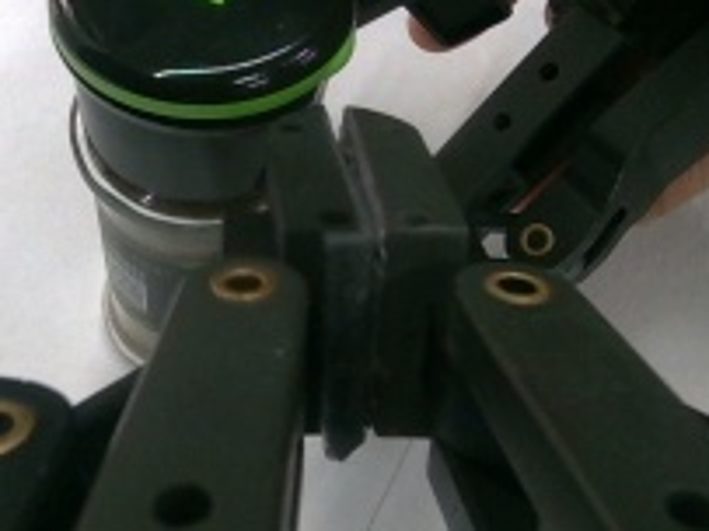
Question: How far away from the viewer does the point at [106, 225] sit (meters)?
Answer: 0.127

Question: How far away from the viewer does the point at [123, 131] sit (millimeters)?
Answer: 99

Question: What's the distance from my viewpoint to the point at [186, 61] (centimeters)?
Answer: 9.1

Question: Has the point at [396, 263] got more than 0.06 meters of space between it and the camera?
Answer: Yes

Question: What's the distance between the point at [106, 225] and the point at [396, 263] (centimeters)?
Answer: 6.4

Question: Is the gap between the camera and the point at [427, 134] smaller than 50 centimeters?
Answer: Yes

